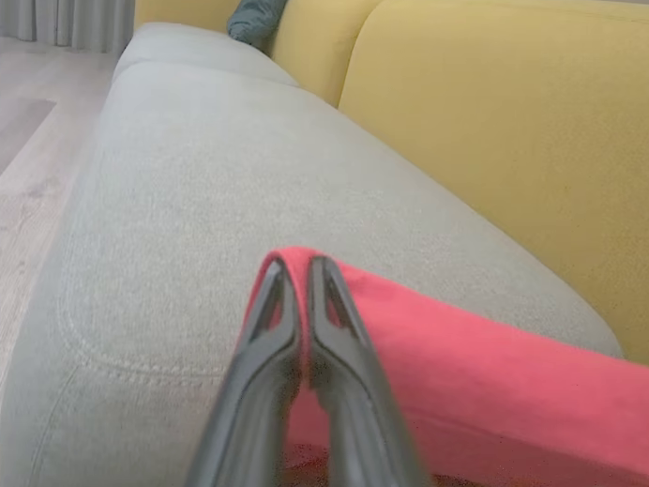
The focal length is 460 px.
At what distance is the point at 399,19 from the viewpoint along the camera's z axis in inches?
42.57

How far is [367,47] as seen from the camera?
3.953ft

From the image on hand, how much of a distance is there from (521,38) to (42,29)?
10.365ft

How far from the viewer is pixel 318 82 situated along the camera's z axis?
1.46m

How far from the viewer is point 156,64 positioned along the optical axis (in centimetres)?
108.3

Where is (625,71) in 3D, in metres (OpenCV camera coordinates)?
(0.366, -0.210, 0.562)

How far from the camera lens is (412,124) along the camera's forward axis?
96.6 cm

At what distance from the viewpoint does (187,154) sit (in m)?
0.55

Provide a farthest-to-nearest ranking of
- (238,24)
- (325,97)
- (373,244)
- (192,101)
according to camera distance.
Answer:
1. (238,24)
2. (325,97)
3. (192,101)
4. (373,244)

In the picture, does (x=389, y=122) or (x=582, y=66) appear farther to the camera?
(x=389, y=122)

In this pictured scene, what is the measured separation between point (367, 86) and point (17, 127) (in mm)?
1157

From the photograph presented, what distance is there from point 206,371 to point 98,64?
2921 mm

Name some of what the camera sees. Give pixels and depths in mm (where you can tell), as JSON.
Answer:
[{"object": "garment", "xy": [498, 381]}, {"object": "dark teal cushion", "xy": [264, 0], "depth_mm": 1943}]

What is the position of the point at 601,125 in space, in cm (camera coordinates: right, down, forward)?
(34.5, -14.8, 57.9)

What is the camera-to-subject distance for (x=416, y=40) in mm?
993

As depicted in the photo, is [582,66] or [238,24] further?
[238,24]

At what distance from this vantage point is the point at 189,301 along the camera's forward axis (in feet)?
1.05

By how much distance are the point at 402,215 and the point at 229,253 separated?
0.24m
